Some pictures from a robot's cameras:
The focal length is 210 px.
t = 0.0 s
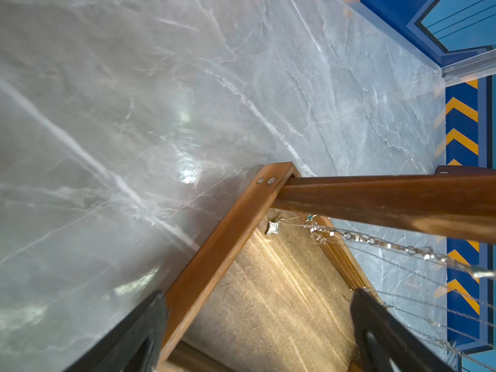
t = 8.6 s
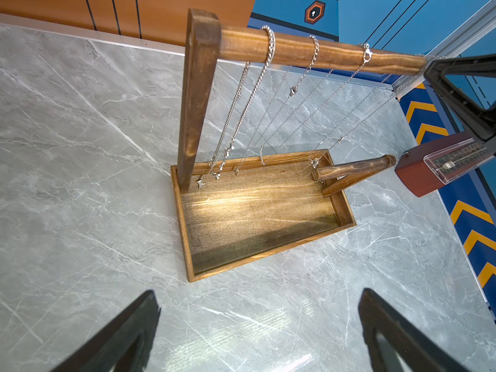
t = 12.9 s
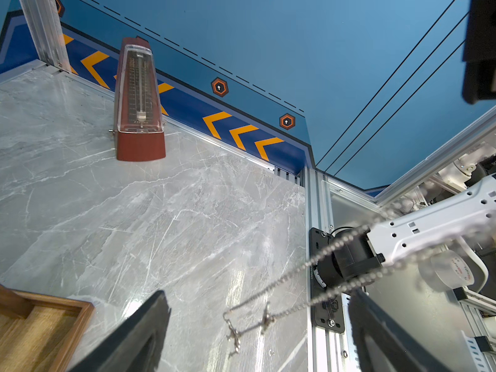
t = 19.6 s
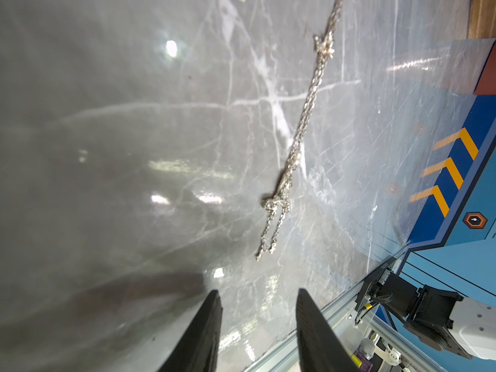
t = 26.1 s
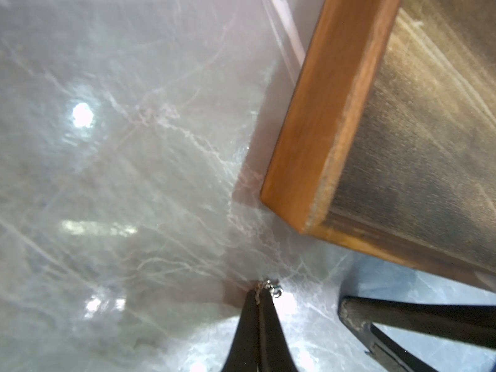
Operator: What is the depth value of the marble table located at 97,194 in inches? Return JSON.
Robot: {"estimate_in": 2.9}
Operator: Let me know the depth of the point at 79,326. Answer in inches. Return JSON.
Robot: {"estimate_in": 3.2}
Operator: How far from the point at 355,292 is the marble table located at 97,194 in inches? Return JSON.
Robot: {"estimate_in": 5.1}
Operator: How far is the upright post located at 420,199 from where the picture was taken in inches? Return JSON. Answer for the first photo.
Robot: {"estimate_in": 3.2}
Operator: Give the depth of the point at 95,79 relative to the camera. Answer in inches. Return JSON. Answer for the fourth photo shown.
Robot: {"estimate_in": 1.9}
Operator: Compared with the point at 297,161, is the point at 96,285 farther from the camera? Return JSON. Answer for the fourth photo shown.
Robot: {"estimate": false}
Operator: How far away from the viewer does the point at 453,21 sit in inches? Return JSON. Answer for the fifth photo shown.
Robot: {"estimate_in": 3.9}
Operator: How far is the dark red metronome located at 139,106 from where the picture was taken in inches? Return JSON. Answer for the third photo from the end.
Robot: {"estimate_in": 15.2}
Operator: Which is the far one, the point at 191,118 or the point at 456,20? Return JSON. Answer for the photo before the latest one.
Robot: {"estimate": "point at 456,20"}
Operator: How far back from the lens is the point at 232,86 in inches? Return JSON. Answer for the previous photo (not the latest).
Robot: {"estimate_in": 2.7}
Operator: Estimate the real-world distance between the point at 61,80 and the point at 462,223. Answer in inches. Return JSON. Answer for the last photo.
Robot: {"estimate_in": 8.3}
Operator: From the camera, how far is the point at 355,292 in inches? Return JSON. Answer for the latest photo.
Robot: {"estimate_in": 4.5}
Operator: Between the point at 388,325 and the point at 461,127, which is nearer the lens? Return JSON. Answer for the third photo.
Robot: {"estimate": "point at 388,325"}
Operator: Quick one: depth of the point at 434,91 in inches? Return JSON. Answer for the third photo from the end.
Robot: {"estimate_in": 17.3}
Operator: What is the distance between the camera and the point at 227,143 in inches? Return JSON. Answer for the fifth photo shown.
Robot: {"estimate_in": 3.3}
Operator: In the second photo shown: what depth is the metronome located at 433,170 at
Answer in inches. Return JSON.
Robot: {"estimate_in": 18.2}
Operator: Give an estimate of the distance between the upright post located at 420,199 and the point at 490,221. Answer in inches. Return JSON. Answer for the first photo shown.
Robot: {"estimate_in": 0.8}
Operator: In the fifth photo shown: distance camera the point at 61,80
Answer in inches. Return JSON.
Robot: {"estimate_in": 2.6}
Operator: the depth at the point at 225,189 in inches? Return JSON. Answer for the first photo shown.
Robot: {"estimate_in": 6.9}
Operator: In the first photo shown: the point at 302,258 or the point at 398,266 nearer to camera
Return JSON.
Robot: {"estimate": "point at 302,258"}
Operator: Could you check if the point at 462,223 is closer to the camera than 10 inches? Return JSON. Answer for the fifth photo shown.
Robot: {"estimate": true}
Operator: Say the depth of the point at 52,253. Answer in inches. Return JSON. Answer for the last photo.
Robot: {"estimate_in": 2.9}
